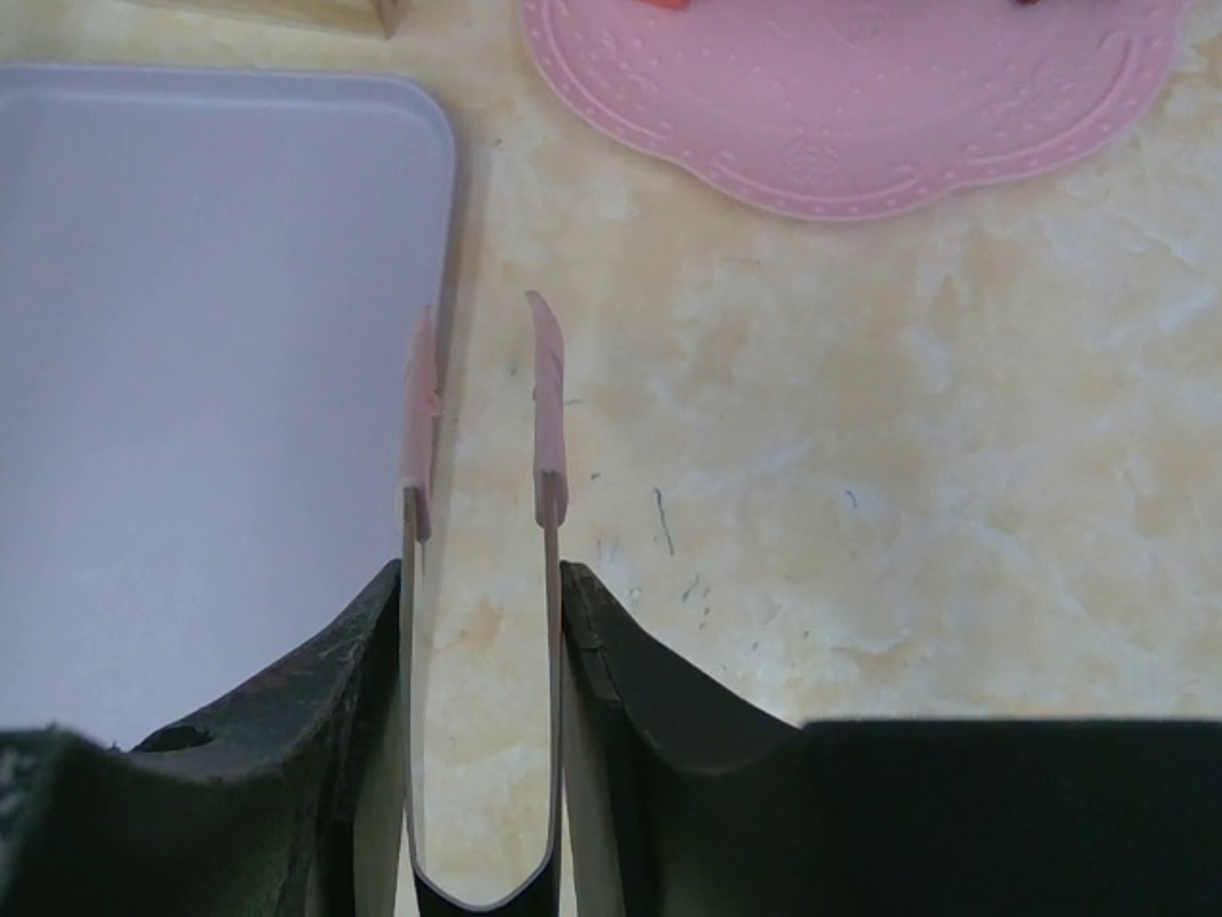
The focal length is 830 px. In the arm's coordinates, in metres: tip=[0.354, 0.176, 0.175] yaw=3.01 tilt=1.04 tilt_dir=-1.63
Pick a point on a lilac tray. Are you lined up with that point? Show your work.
Lilac tray: pixel (184, 224)
Going straight down, the gripper lands at: (553, 591)
Error right in the image ≈ -0.147 m
Error up in the image ≈ 0.145 m
Image right, in the arm's axes = (cos(yaw), sin(yaw)) = (cos(3.01), sin(3.01)) = (-0.991, 0.131)
Image up, in the arm's axes = (-sin(yaw), cos(yaw)) = (-0.131, -0.991)
Move = error right * image right + error up * image up = -0.147 * (-0.991, 0.131) + 0.145 * (-0.131, -0.991) = (0.127, -0.163) m
Target = tip + move = (0.354, 0.176) + (0.127, -0.163) = (0.481, 0.013) m
Length of the move = sqrt(0.127^2 + (-0.163)^2) = 0.207 m
Lined up (within 0.02 m)? 0.207 >= 0.02, so no
